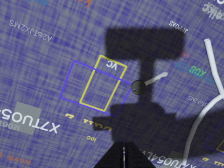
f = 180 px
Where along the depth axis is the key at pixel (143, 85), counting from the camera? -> 8.8 in
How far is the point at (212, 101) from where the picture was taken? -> 9.4 in
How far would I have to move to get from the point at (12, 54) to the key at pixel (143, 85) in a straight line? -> 6.1 in
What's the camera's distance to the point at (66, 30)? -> 7.7 in
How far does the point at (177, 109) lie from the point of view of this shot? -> 9.6 in
